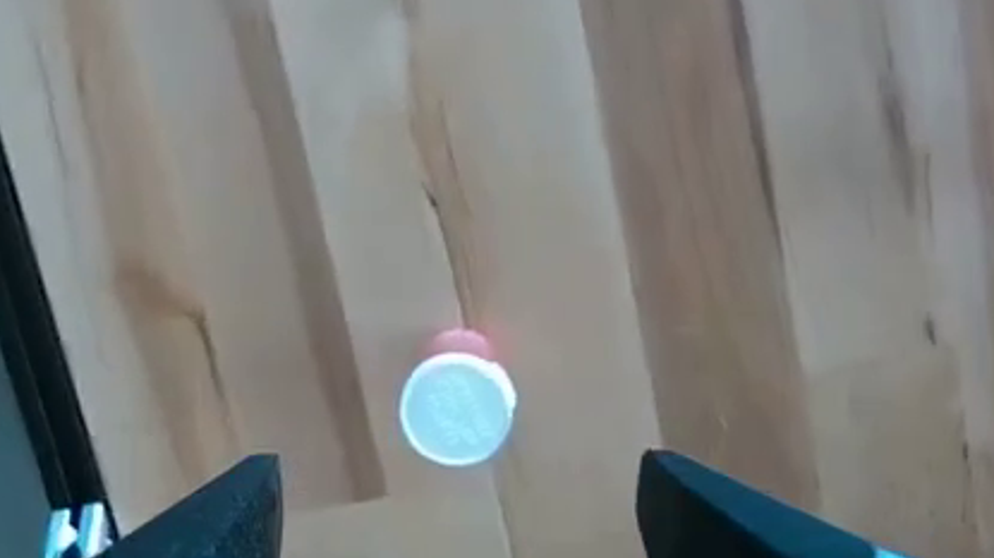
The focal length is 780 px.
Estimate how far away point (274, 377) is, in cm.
25.2
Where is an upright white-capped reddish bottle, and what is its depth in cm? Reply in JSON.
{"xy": [458, 408], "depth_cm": 18.2}
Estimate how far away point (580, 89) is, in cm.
22.6
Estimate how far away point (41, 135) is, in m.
0.25
